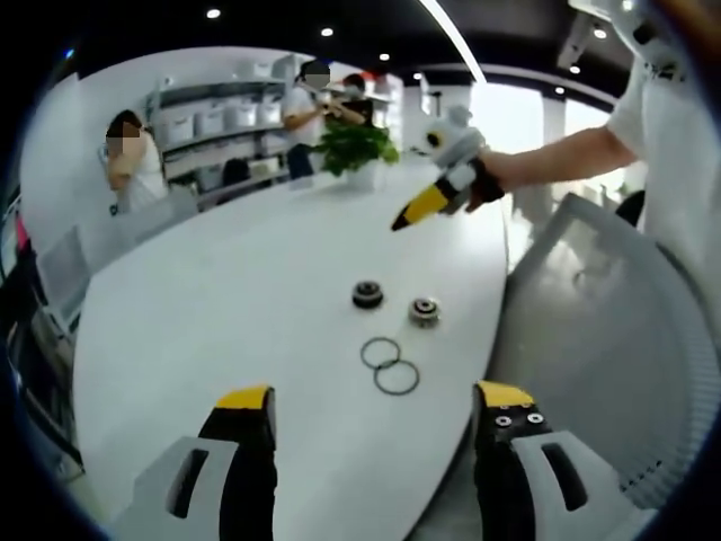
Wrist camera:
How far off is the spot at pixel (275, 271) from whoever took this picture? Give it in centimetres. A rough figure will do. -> About 42 centimetres.
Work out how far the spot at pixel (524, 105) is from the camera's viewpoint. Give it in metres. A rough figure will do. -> Looks like 3.22 metres.
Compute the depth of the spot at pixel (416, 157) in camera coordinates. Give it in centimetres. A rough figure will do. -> It's roughly 202 centimetres from the lens.
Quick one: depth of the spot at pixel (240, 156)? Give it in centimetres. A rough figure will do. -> It's about 232 centimetres away.
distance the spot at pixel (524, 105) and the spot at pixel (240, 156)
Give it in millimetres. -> Estimated: 5299 millimetres.
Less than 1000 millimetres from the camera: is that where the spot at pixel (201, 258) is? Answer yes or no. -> yes
